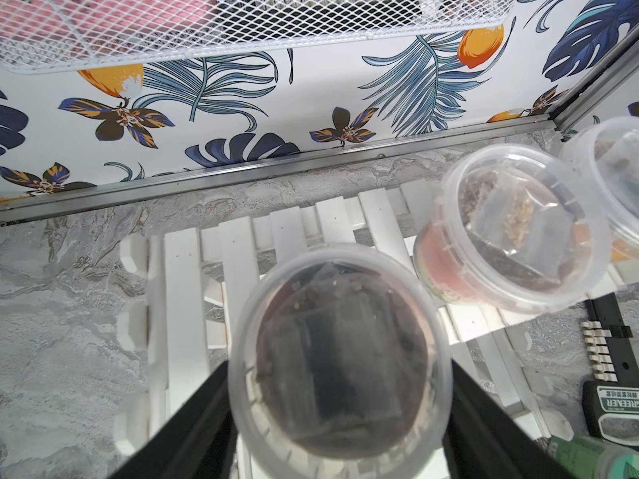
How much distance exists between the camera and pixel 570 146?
0.13 m

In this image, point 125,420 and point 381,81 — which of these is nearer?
point 125,420

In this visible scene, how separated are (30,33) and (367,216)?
22.0 cm

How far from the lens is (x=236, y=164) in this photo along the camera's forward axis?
51.8 cm

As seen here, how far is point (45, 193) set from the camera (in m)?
0.50

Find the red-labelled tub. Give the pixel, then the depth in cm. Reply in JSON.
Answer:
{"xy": [518, 224], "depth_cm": 11.0}

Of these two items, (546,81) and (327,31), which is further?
(546,81)

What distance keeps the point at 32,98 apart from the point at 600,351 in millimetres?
860

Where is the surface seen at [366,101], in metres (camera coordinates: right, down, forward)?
(0.082, -0.223, 0.445)

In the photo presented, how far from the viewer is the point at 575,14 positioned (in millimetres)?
368

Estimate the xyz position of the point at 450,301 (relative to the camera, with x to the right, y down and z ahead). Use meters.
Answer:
(0.073, 0.032, 0.146)

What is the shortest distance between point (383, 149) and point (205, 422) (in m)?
0.53

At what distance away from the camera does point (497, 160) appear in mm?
115

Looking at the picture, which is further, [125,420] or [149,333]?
[149,333]

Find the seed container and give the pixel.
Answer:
(340, 328)

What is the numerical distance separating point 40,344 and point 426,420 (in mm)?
547

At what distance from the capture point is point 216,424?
0.08 meters

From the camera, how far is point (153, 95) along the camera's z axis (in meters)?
0.37

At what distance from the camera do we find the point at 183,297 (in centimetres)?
16.0
